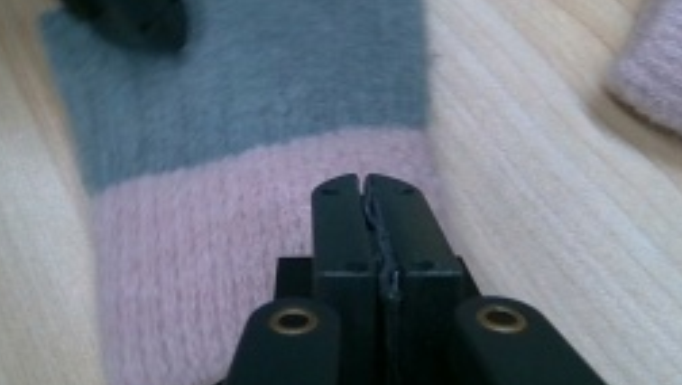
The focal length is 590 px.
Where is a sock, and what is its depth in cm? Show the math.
Location: (215, 128)
Edges: (80, 157), (426, 93)
Size in pixels = √((426 - 80)² + (157 - 93)²) = 352 px
Actual size ≈ 9.5 cm
Depth = focal length × actual size / size in pixels = 590 × 9.5 / 352 = 15.9 cm
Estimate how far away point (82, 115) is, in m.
0.163
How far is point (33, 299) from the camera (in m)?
0.147
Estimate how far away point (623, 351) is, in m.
0.133
